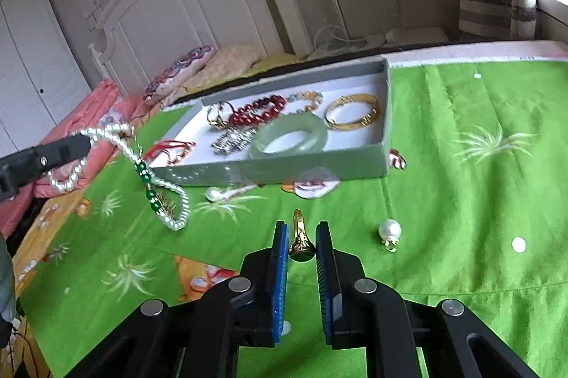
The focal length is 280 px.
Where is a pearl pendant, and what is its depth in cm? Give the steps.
Pixel: (388, 230)
Edges: (385, 246), (392, 219)
Size in the image = √((392 - 385)² + (246 - 219)²) = 28 px
Physical size ≈ 1.7 cm
Distance from the camera = focal length · physical size / size in the image = 280 · 1.7 / 28 = 17.0 cm
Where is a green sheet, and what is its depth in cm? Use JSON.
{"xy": [526, 160], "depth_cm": 16.0}
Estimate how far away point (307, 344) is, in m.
0.13
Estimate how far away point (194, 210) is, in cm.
25.3
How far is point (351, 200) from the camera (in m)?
0.20
